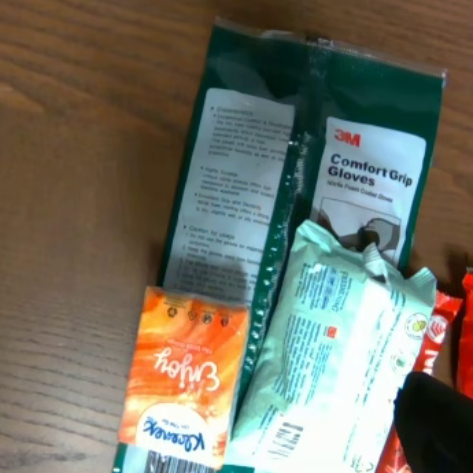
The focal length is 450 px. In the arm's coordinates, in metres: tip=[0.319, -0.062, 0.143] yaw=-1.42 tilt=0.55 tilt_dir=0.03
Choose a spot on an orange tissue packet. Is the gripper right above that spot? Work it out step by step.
Orange tissue packet: pixel (191, 346)
Where the gripper would land: (173, 334)
Error right in the image ≈ 0.008 m
Error up in the image ≈ -0.005 m
Image right, in the arm's axes = (cos(yaw), sin(yaw)) = (cos(-1.42), sin(-1.42)) = (0.150, -0.989)
Image up, in the arm's axes = (-sin(yaw), cos(yaw)) = (0.989, 0.150)
Move = error right × image right + error up × image up = 0.008 × (0.150, -0.989) + (-0.005) × (0.989, 0.150) = (-0.004, -0.009) m
Goal = tip + move = (0.319, -0.062) + (-0.004, -0.009) = (0.315, -0.071) m
Distance to move = √((-0.004)² + (-0.009)²) = 0.010 m
Lined up (within 0.02 m)? 0.010 < 0.02, so yes
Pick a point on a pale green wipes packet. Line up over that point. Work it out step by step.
Pale green wipes packet: pixel (351, 313)
Where the gripper would land: (173, 334)
Error right in the image ≈ 0.086 m
Error up in the image ≈ 0.009 m
Image right, in the arm's axes = (cos(yaw), sin(yaw)) = (cos(-1.42), sin(-1.42)) = (0.150, -0.989)
Image up, in the arm's axes = (-sin(yaw), cos(yaw)) = (0.989, 0.150)
Move = error right × image right + error up × image up = 0.086 × (0.150, -0.989) + 0.009 × (0.989, 0.150) = (0.022, -0.084) m
Goal = tip + move = (0.319, -0.062) + (0.022, -0.084) = (0.341, -0.146) m
Distance to move = √(0.022² + (-0.084)²) = 0.087 m
Lined up before the move (within 0.02 m)? 0.087 ≥ 0.02, so no
